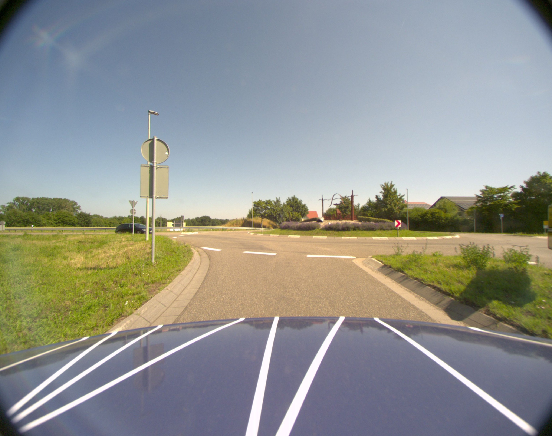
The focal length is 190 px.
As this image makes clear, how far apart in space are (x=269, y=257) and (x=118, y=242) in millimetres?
12047

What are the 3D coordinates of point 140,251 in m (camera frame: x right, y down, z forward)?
(-6.11, 1.41, 8.69)

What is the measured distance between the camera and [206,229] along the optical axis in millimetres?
35396

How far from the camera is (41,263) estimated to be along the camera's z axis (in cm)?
811

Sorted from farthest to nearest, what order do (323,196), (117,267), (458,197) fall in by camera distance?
(458,197) > (323,196) > (117,267)

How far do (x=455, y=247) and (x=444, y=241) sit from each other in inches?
137

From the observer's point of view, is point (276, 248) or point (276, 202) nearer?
point (276, 248)

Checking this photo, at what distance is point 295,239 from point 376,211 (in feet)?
130

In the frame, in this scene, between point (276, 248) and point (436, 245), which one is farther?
point (436, 245)

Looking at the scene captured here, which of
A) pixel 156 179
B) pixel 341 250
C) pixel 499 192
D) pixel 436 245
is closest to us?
pixel 156 179

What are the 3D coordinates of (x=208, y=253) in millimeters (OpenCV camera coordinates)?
(-3330, 1615, 9452)

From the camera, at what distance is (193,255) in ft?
27.3

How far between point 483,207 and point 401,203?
12.7 meters

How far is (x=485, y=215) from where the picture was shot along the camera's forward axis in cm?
3146

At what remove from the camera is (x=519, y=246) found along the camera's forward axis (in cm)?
1106

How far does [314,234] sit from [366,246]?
6852 mm

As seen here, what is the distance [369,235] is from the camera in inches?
628

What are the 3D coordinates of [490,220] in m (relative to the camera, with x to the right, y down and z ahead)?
(36.08, 0.06, 32.74)

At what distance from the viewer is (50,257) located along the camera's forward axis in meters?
9.19

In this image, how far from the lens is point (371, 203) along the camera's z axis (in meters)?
47.4

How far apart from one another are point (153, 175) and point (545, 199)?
4725 cm

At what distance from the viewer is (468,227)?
3373cm

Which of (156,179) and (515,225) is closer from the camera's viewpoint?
(156,179)
